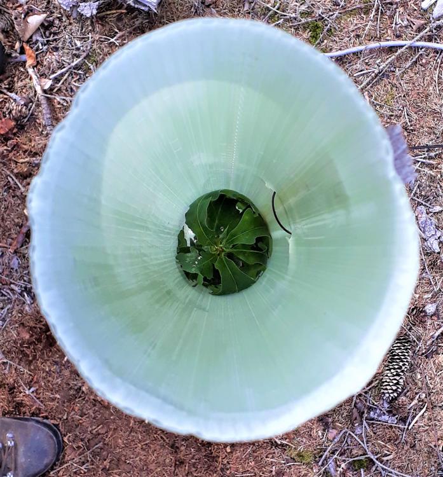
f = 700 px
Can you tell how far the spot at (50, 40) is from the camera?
About 114.7cm
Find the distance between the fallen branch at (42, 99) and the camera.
About 114.8cm
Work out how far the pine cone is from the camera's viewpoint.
About 117.9cm
